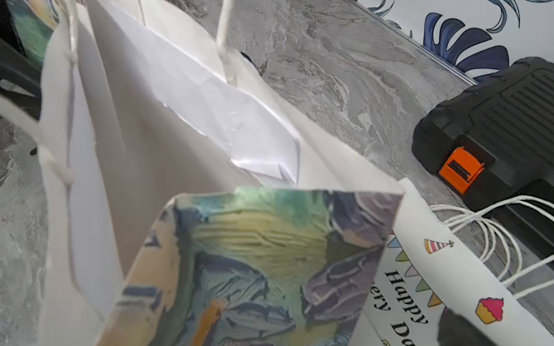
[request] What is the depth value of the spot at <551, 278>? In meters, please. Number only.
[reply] 0.411
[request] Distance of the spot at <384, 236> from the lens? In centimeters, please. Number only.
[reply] 9.5
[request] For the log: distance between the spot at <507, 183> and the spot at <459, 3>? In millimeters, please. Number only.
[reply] 385
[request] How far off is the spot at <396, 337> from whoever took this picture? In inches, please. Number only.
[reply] 13.0
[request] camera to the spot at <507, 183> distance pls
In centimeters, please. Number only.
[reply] 39.2
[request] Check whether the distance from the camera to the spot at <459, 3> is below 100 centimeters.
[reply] Yes
